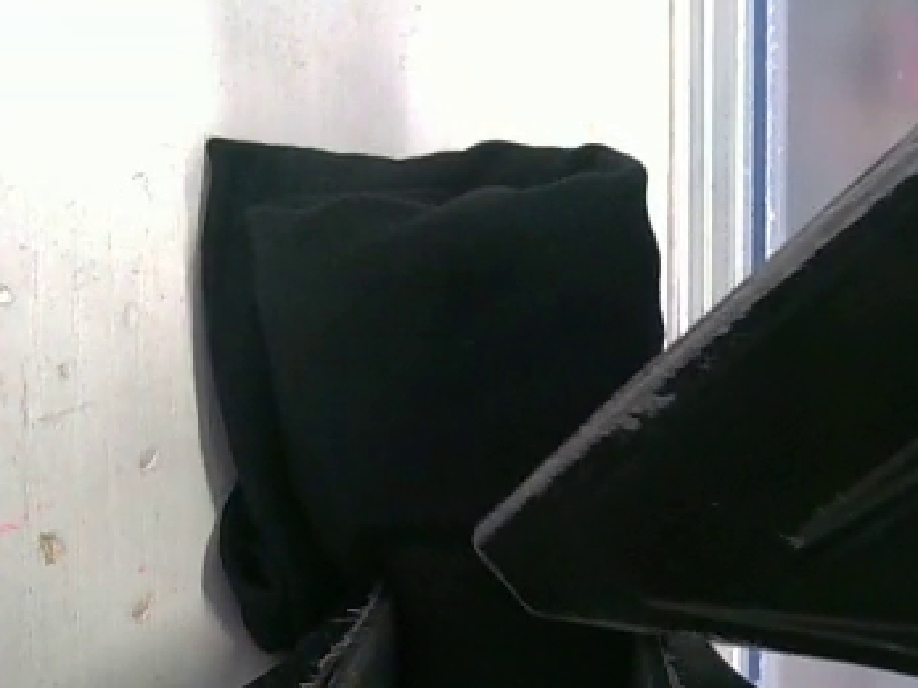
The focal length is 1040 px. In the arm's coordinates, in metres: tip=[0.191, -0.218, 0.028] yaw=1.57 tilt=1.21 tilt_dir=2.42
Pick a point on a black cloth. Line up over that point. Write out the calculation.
Black cloth: at (419, 318)
Spot straight below the gripper: (363, 575)
Error right in the picture: about -0.022 m (measured parallel to the ground, though from here the point appears right of the landing spot)
Error up in the picture: about 0.039 m
Picture right, in the arm's axes = (cos(yaw), sin(yaw)) = (cos(1.57), sin(1.57)) = (0.001, 1.000)
Picture up, in the arm's axes = (-sin(yaw), cos(yaw)) = (-1.000, 0.001)
Move = error right * picture right + error up * picture up = -0.022 * (0.001, 1.000) + 0.039 * (-1.000, 0.001) = (-0.039, -0.022) m
Goal = tip + move = (0.191, -0.218) + (-0.039, -0.022) = (0.152, -0.240) m
Distance to move = sqrt((-0.039)^2 + (-0.022)^2) = 0.045 m
Already lined up (within 0.02 m)? 0.045 >= 0.02, so no
